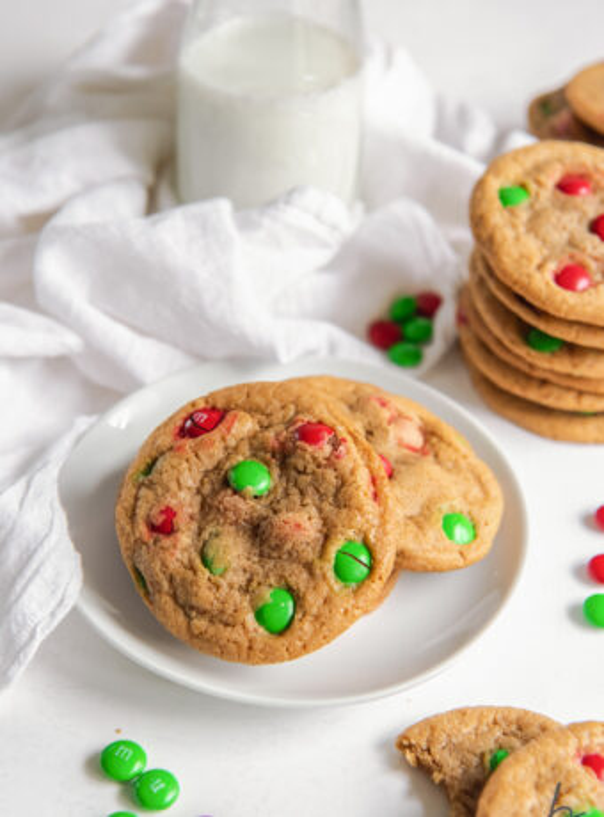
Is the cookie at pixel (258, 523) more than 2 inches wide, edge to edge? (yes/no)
Yes.

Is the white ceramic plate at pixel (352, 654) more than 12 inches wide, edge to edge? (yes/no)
No.

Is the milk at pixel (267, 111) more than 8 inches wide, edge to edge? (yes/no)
No.

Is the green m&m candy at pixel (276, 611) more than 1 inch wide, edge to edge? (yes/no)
No.

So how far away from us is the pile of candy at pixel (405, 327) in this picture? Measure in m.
About 0.663 metres from the camera.

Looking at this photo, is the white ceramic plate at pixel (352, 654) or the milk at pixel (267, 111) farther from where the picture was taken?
The milk sits farther back.

